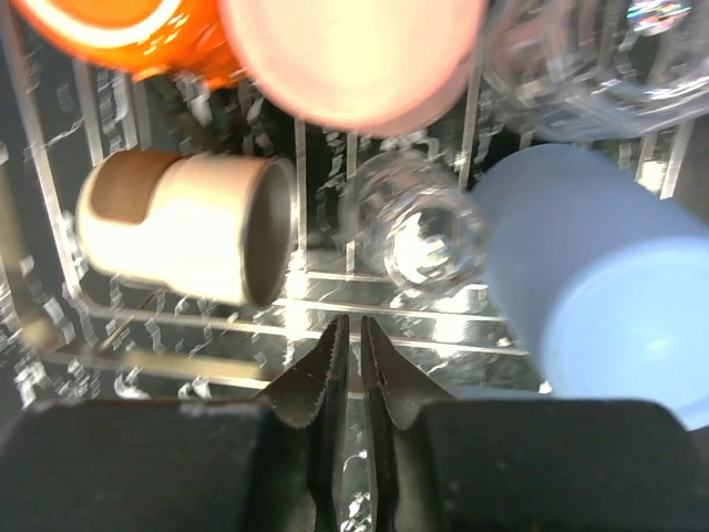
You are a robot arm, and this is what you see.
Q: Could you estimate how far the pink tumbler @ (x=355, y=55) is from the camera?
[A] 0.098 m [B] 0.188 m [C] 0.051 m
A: [A] 0.098 m
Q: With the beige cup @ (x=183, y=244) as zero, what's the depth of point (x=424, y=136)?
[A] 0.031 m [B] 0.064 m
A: [B] 0.064 m
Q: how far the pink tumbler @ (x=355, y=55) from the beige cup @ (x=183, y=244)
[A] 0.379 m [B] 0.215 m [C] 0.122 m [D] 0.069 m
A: [C] 0.122 m
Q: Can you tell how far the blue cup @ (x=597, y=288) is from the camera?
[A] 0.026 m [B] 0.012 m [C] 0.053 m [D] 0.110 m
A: [D] 0.110 m
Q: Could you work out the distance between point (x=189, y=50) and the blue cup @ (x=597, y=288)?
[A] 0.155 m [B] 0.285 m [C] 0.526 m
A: [A] 0.155 m
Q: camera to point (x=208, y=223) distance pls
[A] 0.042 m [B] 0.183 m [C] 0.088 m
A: [B] 0.183 m
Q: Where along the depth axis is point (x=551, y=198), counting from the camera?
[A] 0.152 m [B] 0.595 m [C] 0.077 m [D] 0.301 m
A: [A] 0.152 m
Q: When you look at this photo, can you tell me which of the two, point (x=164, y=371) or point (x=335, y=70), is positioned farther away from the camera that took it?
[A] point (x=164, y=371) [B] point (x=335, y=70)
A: [A] point (x=164, y=371)
